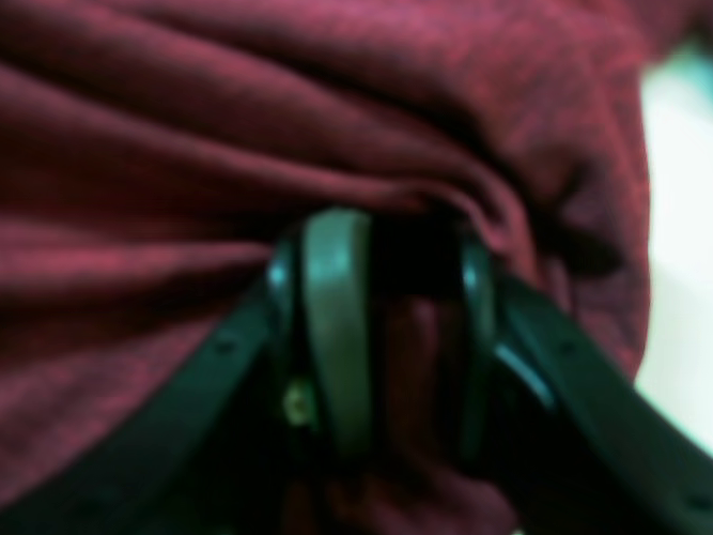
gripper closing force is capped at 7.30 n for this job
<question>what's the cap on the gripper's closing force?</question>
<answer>the closing force is capped at 7.30 n.</answer>
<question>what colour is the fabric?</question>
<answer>dark red, like maroon</answer>
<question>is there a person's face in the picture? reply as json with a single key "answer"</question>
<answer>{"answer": "no"}</answer>
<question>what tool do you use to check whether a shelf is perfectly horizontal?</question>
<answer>a spirit level</answer>
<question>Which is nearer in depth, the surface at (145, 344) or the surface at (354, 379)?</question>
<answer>The surface at (354, 379)</answer>
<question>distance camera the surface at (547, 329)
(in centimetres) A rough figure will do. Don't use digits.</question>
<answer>Eight centimetres</answer>
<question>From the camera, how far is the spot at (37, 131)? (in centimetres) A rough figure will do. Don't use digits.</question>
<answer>Eleven centimetres</answer>
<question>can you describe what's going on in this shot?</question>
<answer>it's a blurry close-up of dark red fabric bunched up in folds, with the dark gripper fingers right up against it. a bright, pale area shows along the right side.</answer>
